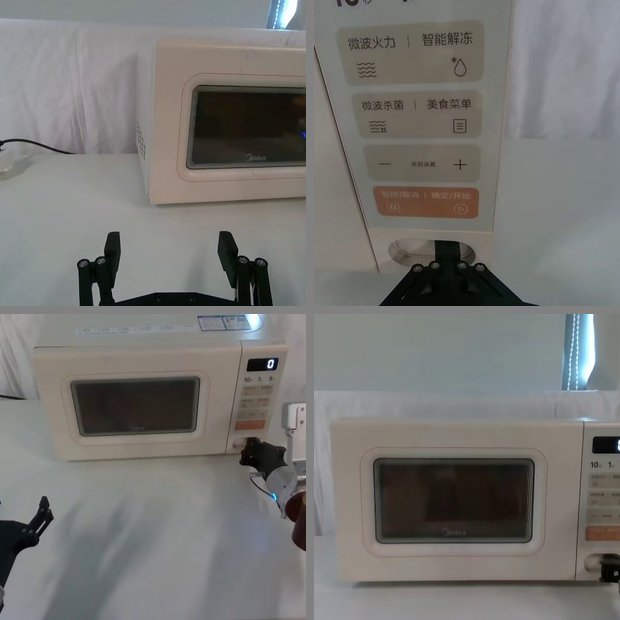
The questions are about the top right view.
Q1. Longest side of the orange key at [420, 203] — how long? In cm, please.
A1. roughly 5.8 centimetres

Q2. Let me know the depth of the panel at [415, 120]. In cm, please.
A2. roughly 11.4 centimetres

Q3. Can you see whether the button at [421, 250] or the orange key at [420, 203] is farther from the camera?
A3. the button

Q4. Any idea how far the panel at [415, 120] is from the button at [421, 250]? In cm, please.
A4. roughly 10.1 centimetres

